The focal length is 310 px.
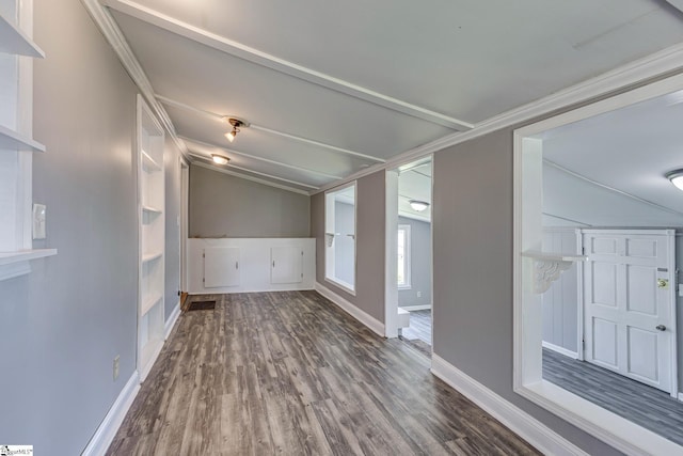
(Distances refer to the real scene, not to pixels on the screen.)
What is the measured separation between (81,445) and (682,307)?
5.48 metres

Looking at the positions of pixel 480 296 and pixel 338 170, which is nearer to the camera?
pixel 480 296

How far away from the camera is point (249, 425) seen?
6.61 feet

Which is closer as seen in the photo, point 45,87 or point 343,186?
point 45,87

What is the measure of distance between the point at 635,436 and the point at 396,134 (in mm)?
2292

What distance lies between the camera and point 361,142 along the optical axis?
9.82 ft

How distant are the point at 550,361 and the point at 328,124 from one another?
4.57m

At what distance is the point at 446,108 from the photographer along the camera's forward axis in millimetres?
2057

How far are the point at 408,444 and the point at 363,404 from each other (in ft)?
1.59

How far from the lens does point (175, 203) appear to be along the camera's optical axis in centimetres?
415

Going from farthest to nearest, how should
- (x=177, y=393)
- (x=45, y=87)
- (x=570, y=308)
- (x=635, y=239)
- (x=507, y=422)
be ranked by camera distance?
(x=570, y=308) > (x=635, y=239) > (x=177, y=393) > (x=507, y=422) > (x=45, y=87)

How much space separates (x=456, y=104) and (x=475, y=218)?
2.77 ft

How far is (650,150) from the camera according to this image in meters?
2.08

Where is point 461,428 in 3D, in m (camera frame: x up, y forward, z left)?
(-1.28, 2.00, -0.76)

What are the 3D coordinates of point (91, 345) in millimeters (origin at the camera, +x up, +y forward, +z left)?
(-601, 1613, 1282)

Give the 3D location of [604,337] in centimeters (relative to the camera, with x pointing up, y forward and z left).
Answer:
(-148, 424, -354)

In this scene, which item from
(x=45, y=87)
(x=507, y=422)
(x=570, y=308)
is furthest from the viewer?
(x=570, y=308)

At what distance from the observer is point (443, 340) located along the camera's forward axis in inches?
107

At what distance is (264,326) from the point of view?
4.05m

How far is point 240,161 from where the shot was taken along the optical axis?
5.09 metres

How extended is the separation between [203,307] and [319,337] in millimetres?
2320

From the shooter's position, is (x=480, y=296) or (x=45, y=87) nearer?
(x=45, y=87)

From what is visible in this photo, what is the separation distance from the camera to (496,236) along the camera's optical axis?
7.09 ft
